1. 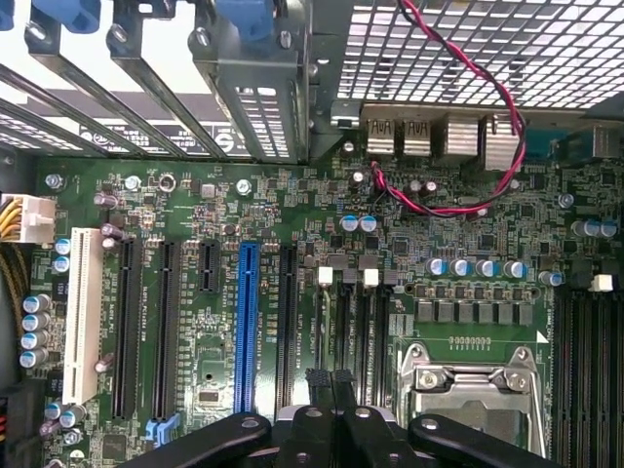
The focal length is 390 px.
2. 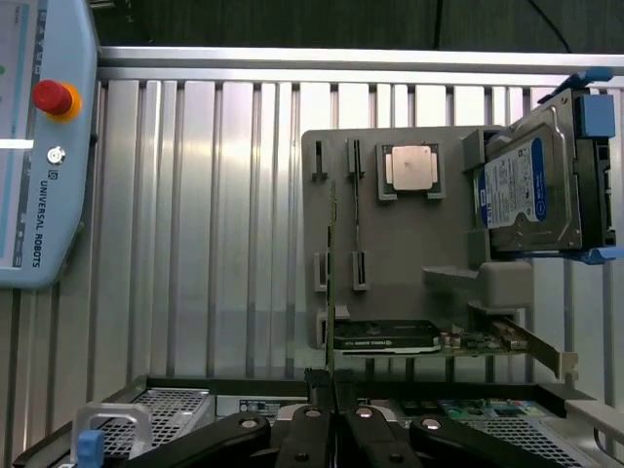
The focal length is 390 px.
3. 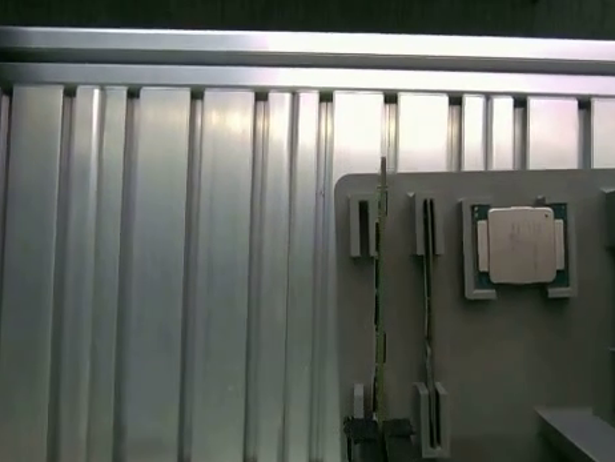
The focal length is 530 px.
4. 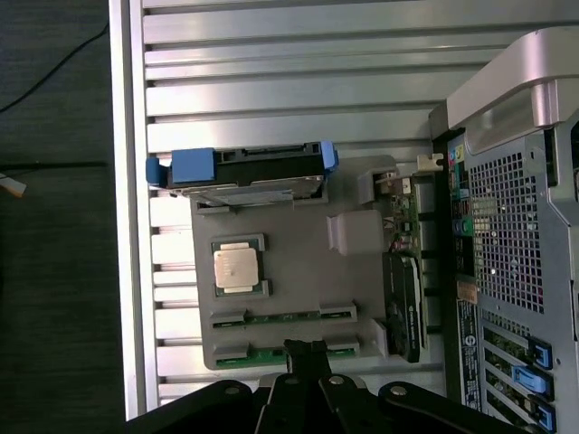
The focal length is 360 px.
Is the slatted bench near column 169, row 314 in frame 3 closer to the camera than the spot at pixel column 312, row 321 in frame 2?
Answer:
yes
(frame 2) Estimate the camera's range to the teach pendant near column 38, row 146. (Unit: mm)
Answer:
352
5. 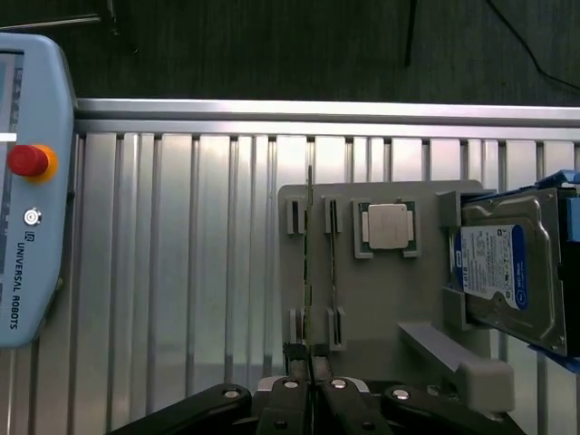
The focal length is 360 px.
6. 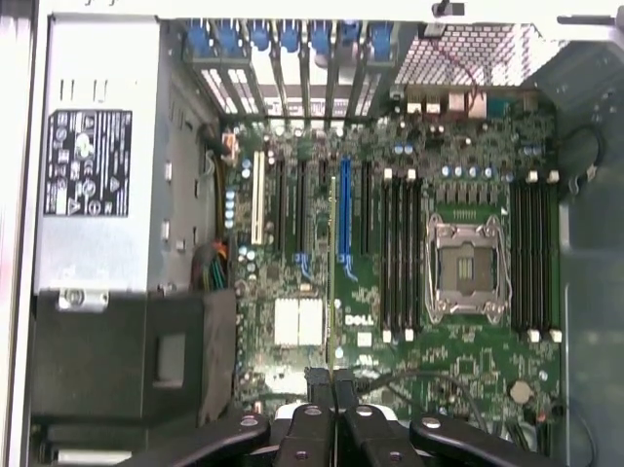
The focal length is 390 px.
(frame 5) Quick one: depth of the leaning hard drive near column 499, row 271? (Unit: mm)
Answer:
268
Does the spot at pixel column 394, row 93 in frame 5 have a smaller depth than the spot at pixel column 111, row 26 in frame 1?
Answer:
no
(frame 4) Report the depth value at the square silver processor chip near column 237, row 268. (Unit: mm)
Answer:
356
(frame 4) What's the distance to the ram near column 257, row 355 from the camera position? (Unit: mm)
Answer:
355
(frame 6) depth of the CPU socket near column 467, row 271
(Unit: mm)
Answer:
362
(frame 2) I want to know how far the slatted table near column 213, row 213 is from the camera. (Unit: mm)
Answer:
385
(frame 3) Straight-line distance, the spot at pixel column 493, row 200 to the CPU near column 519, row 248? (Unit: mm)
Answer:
31
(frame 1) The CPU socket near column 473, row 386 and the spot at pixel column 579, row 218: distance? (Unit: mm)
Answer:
107
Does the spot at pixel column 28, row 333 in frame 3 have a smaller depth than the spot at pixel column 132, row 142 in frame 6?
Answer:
no
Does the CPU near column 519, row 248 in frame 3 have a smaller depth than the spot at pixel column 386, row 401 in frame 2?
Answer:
yes
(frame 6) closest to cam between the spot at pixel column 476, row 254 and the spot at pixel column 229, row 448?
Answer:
spot at pixel column 229, row 448
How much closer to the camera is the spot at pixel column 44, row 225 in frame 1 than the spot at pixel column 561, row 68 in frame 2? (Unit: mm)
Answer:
205
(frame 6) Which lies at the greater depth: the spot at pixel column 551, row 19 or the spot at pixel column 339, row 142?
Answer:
spot at pixel column 339, row 142
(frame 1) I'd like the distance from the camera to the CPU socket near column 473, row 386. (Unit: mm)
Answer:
193
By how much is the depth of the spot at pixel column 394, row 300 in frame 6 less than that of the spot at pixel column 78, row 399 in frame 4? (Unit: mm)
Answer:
855
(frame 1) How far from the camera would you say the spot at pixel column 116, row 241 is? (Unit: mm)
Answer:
193
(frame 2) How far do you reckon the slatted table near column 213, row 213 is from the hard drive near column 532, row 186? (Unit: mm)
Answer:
280
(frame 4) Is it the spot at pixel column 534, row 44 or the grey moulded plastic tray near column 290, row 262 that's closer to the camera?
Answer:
spot at pixel column 534, row 44
